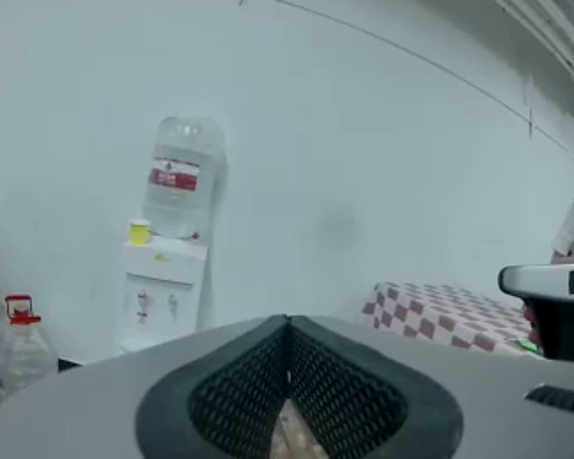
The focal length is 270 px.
Query: What's the distance from my viewpoint to the dispenser at pixel (158, 286)? A rough figure will do. Say it as you would aloud.
Result: Thirty-five inches.
Query: What's the distance from my viewpoint to the spot at pixel (325, 217)? A rough figure will do. Say it as you would aloud.
Result: Fifty-two inches.
Query: What's the distance from my viewpoint to the spot at pixel (408, 71)? A rough figure will do. Say it as you would aloud.
Result: Fifty-three inches.
Query: What's the distance from my viewpoint to the spot at pixel (142, 270)? A rough figure will do. Say it as you would aloud.
Result: Thirty-four inches.
